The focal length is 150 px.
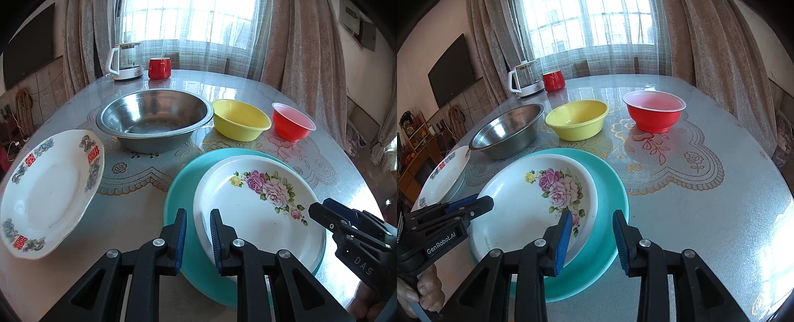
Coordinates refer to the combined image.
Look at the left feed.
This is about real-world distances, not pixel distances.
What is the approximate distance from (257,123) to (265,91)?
0.45 metres

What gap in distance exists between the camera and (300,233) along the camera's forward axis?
0.437 ft

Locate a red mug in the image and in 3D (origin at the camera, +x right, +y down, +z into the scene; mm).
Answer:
(159,68), at (-136, -379, 445)

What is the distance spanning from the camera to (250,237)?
0.14 metres

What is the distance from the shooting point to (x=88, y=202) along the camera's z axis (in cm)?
10.6

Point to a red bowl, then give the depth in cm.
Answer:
[293,124], 24.1 cm

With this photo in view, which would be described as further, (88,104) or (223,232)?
(88,104)

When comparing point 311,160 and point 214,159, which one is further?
point 311,160

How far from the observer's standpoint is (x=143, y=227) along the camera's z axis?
0.449 ft

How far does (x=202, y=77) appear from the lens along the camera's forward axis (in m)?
0.57

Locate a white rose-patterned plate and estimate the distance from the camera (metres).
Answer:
(258,203), 0.161 metres

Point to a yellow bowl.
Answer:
[241,121]

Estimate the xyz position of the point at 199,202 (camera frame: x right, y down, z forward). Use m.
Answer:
(0.001, 0.025, 0.126)

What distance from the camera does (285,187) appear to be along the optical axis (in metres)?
0.17

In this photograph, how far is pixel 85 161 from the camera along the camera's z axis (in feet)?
0.50

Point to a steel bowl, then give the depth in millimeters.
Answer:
(155, 119), 255 millimeters

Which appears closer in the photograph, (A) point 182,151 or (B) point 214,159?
(B) point 214,159

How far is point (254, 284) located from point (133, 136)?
6.20 inches

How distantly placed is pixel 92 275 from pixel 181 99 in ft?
0.89

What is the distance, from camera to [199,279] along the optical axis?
9.9 centimetres

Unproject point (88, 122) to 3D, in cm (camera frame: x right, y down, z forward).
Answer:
(-23.8, -11.0, 25.6)

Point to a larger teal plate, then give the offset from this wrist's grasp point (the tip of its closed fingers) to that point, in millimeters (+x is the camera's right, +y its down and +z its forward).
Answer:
(181, 183), offset (-16, -23, 30)

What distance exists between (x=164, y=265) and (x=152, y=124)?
9.30 inches
